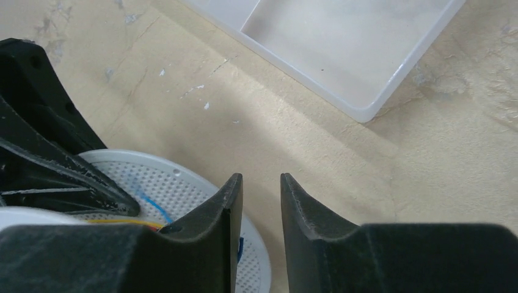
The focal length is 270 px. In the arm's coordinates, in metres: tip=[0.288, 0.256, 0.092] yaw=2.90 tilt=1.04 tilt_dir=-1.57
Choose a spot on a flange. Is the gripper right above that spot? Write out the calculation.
Flange: pixel (184, 183)
Where the gripper would land: (299, 176)
Gap right in the picture: about -0.057 m
Gap up in the picture: about -0.005 m
Picture right, in the arm's axes = (cos(yaw), sin(yaw)) = (cos(2.90), sin(2.90)) = (-0.971, 0.239)
Picture up, in the arm's axes = (-sin(yaw), cos(yaw)) = (-0.239, -0.971)
Move = gap right * picture right + gap up * picture up = -0.057 * (-0.971, 0.239) + (-0.005) * (-0.239, -0.971) = (0.057, -0.009) m
Target = tip + move = (0.288, 0.256) + (0.057, -0.009) = (0.345, 0.247) m
Distance to move = sqrt(0.057^2 + (-0.009)^2) = 0.058 m
Lined up (within 0.02 m)? 0.058 >= 0.02, so no
